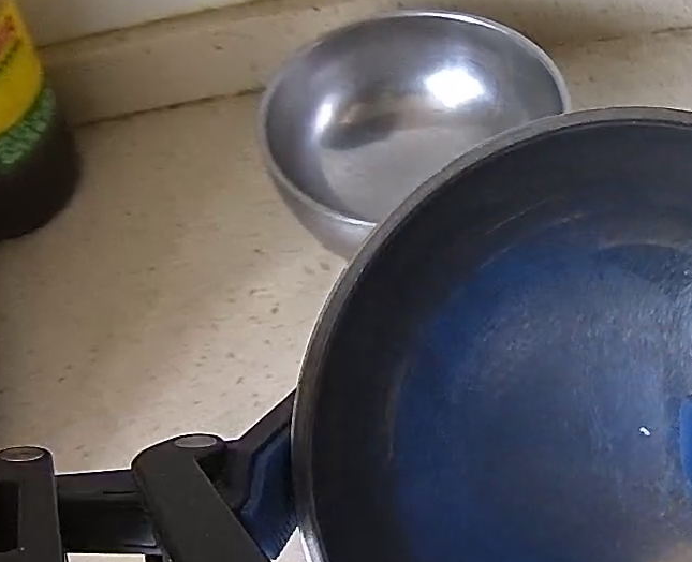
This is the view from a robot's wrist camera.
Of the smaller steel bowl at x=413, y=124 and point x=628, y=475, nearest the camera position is point x=628, y=475.
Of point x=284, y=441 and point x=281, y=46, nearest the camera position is point x=284, y=441.
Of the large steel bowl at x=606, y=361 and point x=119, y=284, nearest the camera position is the large steel bowl at x=606, y=361.
